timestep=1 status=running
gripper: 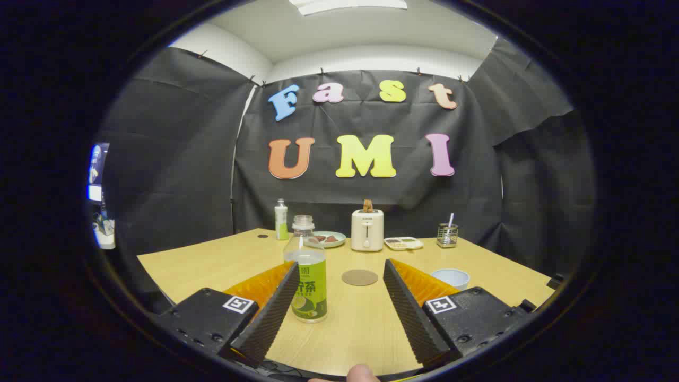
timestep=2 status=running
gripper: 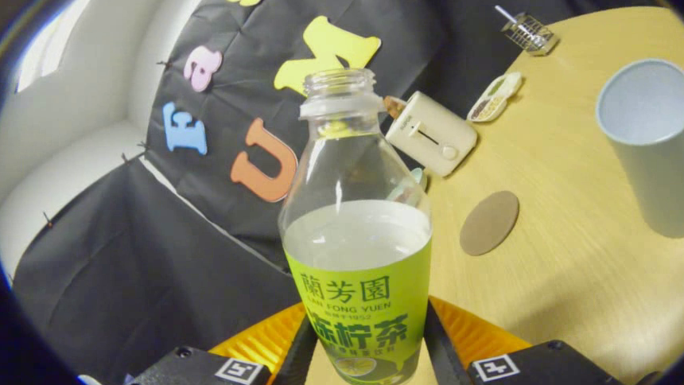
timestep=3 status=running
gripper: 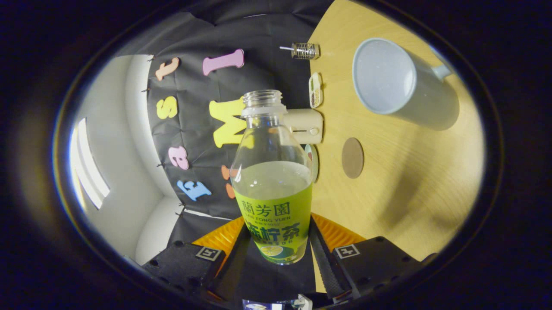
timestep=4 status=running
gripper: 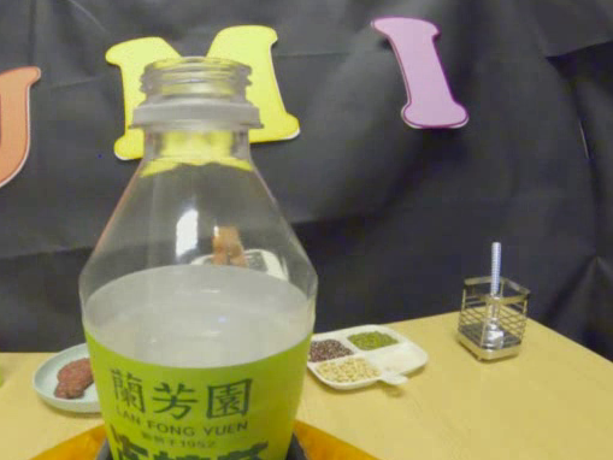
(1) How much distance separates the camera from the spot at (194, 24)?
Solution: ~64.6 cm
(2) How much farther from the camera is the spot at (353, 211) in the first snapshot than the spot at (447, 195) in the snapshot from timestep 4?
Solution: 18.8 cm
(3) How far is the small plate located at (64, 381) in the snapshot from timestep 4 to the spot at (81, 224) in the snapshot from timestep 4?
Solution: ~33.5 cm
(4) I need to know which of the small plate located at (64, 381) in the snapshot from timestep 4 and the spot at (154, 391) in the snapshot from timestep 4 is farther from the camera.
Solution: the small plate located at (64, 381) in the snapshot from timestep 4
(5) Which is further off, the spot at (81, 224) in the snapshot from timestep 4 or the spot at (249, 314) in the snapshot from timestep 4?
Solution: the spot at (81, 224) in the snapshot from timestep 4
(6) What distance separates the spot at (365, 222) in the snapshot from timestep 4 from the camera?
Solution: ~71.5 cm
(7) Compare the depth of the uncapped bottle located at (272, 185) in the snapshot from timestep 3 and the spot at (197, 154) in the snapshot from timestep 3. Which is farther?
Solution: the spot at (197, 154) in the snapshot from timestep 3
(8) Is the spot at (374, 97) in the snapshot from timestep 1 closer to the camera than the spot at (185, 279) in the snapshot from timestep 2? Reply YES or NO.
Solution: NO
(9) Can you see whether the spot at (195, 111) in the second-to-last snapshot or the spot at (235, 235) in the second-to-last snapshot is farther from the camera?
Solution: the spot at (195, 111) in the second-to-last snapshot
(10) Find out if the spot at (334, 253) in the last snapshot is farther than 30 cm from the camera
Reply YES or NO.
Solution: YES
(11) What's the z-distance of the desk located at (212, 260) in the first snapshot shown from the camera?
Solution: ~36.7 cm
